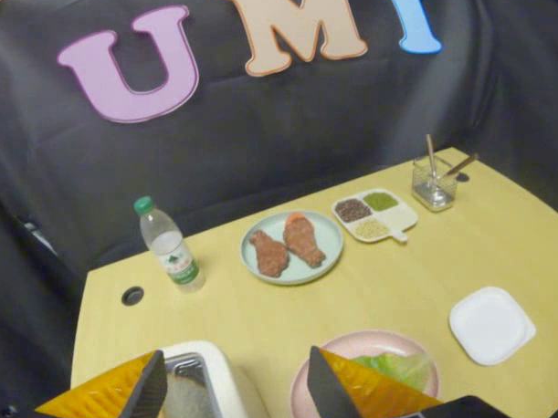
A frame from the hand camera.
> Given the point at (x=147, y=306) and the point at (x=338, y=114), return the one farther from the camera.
The point at (x=338, y=114)
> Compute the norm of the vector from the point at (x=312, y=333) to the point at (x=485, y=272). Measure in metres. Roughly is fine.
0.35 metres
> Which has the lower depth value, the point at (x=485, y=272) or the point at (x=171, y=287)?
The point at (x=485, y=272)
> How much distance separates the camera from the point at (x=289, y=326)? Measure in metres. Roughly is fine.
0.45 metres
